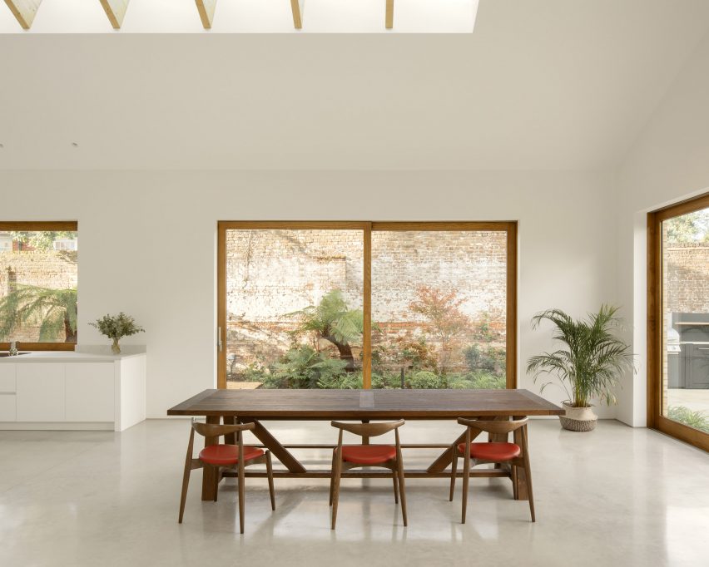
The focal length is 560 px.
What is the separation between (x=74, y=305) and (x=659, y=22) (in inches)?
266

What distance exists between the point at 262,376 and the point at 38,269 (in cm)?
302

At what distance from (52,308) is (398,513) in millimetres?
5182

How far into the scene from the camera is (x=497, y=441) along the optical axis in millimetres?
4094

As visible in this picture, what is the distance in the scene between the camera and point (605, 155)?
20.7ft

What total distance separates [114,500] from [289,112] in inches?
152

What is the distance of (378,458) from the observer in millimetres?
3441

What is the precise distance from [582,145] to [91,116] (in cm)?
525

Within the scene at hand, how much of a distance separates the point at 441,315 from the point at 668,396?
2.49m

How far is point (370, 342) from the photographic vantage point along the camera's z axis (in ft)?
21.8

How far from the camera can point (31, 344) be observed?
6.73 metres

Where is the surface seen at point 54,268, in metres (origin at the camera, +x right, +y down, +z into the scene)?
(-3.64, -0.18, 6.80)

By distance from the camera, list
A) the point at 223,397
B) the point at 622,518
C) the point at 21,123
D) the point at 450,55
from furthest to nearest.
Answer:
1. the point at 21,123
2. the point at 450,55
3. the point at 223,397
4. the point at 622,518

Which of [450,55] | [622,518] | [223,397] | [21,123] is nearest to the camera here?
[622,518]

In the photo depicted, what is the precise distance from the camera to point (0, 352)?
6.48m

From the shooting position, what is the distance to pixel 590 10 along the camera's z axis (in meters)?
4.58

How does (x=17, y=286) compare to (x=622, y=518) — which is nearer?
(x=622, y=518)

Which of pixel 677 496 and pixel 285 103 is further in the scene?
pixel 285 103

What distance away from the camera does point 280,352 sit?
6688 mm

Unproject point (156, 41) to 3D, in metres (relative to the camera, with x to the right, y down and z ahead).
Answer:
(-1.73, -2.11, 4.90)

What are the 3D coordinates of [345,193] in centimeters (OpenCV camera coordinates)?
(-10, -105, 655)

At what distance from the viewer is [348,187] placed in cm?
655

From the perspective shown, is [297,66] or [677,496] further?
[297,66]
